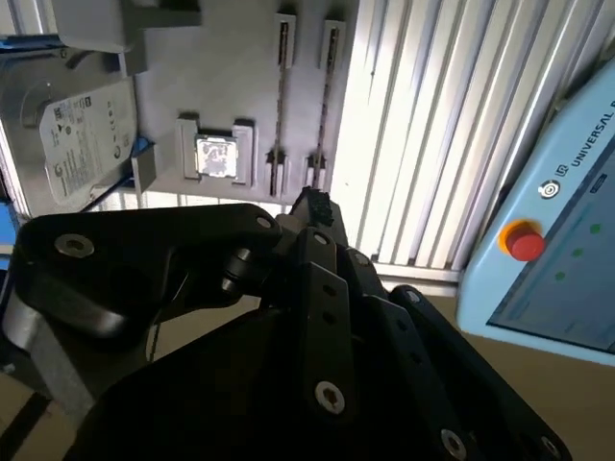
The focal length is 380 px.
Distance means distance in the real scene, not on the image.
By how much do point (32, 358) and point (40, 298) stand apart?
18mm

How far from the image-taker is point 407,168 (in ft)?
1.149

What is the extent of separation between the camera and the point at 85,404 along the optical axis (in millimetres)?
61

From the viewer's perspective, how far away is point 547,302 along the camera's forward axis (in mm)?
387

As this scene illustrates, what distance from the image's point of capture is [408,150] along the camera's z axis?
34.1 cm

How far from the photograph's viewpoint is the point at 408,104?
32.1 centimetres

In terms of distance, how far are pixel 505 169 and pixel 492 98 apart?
0.069m

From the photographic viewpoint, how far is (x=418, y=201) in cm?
36.7

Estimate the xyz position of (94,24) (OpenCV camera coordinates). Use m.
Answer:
(-0.094, -0.091, 0.166)

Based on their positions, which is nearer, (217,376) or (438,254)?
(217,376)

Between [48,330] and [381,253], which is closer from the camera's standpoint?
[48,330]

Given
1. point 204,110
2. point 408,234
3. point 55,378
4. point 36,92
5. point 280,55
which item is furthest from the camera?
point 408,234

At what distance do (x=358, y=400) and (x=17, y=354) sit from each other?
0.226ft

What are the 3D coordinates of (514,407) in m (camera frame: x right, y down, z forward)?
(0.046, 0.040, 0.084)

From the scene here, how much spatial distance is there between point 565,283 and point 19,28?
535 millimetres

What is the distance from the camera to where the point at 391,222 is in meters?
0.379

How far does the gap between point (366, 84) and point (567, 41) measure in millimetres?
158

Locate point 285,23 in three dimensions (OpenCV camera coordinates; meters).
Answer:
(-0.015, -0.148, 0.270)

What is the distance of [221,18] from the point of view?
0.931 feet

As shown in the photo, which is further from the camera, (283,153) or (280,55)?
(283,153)

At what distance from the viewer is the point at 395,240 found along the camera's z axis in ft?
1.278

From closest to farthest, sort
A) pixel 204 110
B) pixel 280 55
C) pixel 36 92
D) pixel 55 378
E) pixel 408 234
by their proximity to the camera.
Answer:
pixel 55 378 < pixel 36 92 < pixel 280 55 < pixel 204 110 < pixel 408 234

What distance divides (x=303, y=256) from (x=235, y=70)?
0.806 ft
